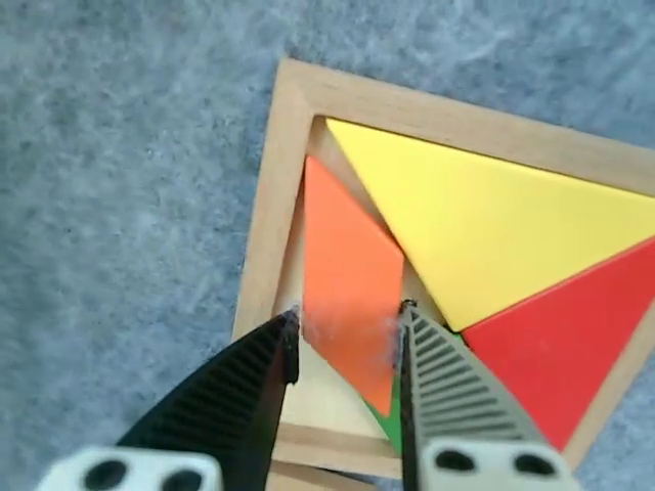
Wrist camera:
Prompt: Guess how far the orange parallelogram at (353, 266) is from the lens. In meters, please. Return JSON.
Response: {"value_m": 0.119}

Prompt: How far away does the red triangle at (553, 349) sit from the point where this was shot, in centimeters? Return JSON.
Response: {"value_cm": 13.3}

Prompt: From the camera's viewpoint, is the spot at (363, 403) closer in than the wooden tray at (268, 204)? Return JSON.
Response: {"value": false}

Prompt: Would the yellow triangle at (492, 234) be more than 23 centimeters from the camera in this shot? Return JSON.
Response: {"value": false}

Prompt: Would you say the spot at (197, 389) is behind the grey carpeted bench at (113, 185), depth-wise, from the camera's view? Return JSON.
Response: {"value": false}

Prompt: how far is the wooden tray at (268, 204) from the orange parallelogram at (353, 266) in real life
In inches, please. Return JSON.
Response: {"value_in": 1.1}

